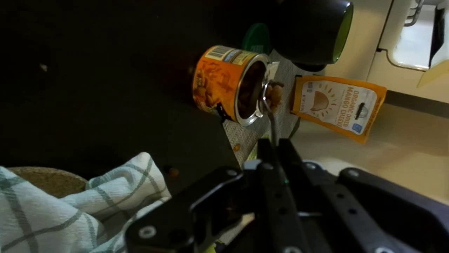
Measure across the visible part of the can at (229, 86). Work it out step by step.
Actual size ≈ 7.9 cm
Edges: (223, 117), (237, 48)
Size in the image = √((237 - 223)² + (117 - 48)²) = 70 px
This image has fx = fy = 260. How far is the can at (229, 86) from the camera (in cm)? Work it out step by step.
Depth = focal length · actual size / size in the image = 260 · 7.9 / 70 = 29.3 cm
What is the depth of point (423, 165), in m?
0.645
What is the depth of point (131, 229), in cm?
8.4
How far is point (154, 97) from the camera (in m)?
0.257
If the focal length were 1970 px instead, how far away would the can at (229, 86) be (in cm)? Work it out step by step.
Depth = focal length · actual size / size in the image = 1970 · 7.9 / 70 = 222.3 cm
